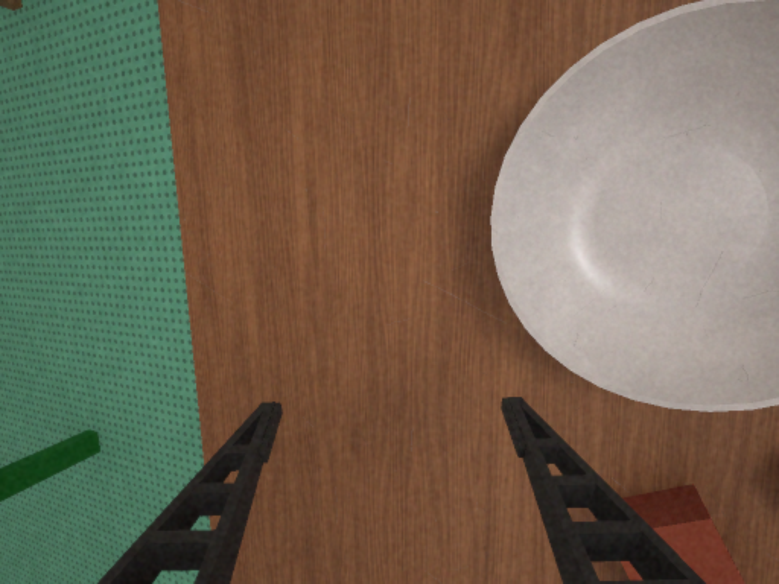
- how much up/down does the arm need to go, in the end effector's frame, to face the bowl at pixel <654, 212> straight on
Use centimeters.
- Up by 4.5cm.
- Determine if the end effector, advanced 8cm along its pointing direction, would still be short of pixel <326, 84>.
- Yep.
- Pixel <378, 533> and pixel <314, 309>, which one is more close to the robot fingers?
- Pixel <314, 309>.
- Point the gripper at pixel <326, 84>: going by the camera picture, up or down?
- Up.
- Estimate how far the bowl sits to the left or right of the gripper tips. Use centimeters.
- Right by 13.6cm.
